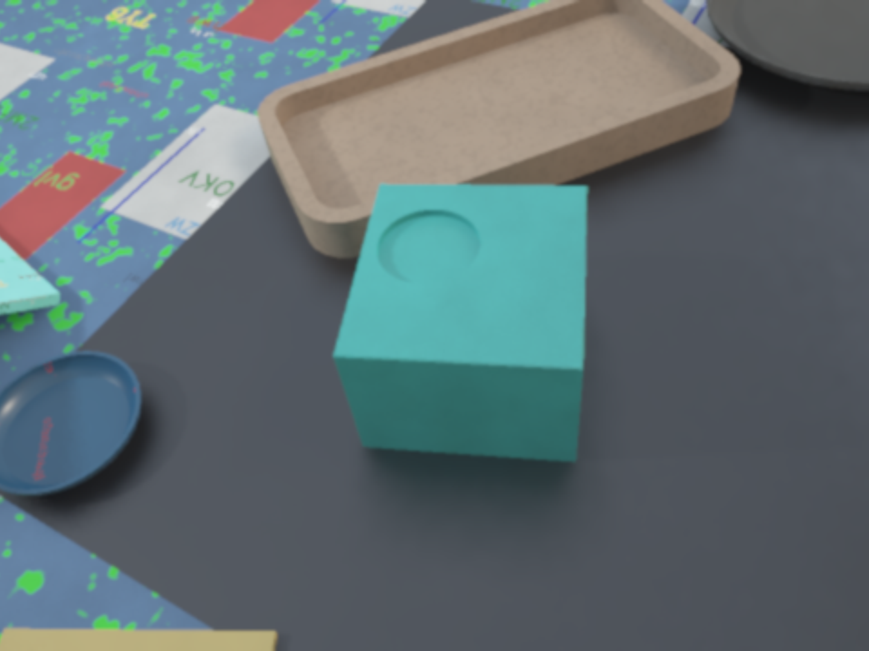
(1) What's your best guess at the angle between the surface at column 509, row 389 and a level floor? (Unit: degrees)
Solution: About 90°
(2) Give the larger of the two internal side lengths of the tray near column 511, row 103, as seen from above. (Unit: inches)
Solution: About 8.1 inches
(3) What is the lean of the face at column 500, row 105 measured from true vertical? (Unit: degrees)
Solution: About 90°
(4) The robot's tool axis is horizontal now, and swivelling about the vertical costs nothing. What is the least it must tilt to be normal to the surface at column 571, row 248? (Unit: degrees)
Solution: About 90°
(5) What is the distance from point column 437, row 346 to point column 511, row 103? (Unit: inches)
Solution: About 7.8 inches
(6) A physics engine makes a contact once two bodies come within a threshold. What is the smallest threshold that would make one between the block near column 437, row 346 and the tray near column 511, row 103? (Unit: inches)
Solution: About 0.9 inches
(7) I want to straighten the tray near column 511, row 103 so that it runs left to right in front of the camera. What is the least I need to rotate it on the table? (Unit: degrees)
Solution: About 23°
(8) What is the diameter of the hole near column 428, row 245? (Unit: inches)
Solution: About 1.4 inches
